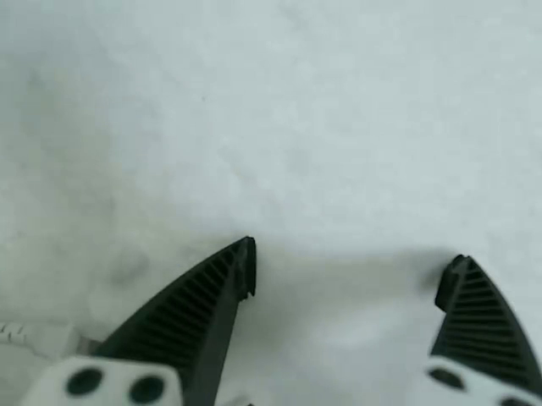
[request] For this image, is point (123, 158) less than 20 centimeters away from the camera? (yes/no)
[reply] Yes.
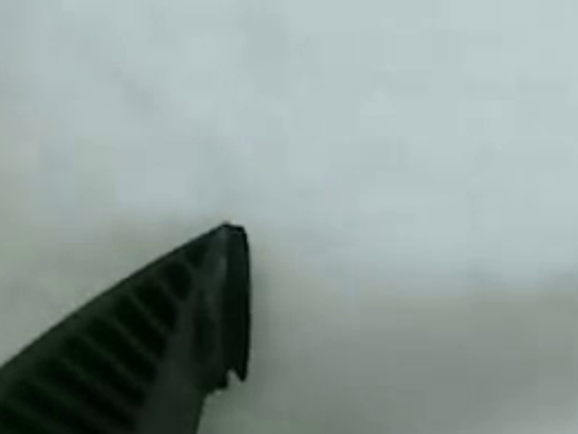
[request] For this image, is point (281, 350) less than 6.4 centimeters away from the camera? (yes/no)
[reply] No.
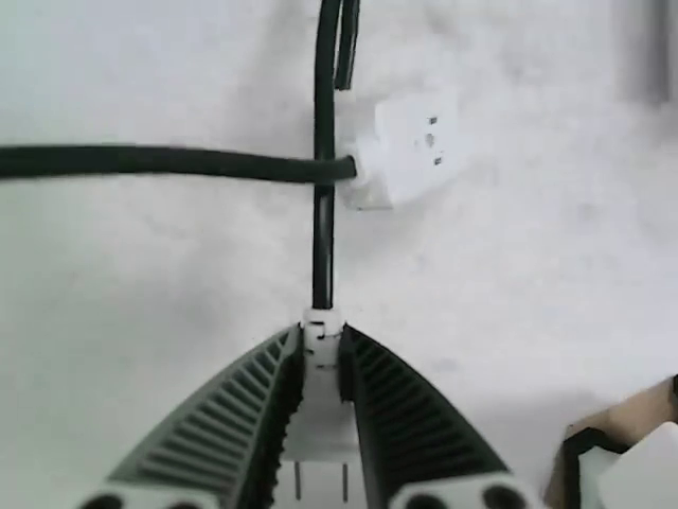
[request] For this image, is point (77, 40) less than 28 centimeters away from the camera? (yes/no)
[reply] Yes.
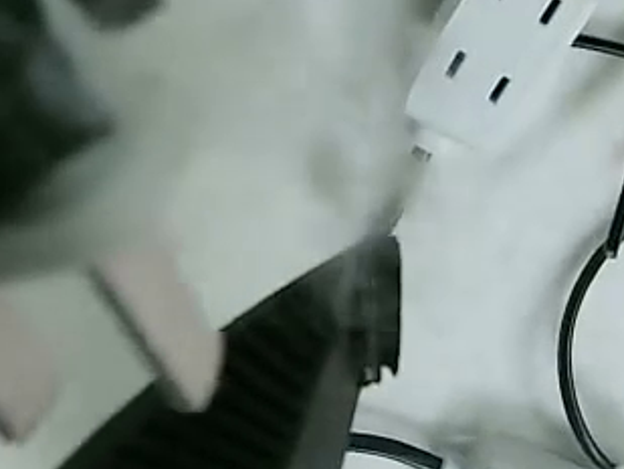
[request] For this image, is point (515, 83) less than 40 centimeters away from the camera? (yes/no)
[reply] Yes.
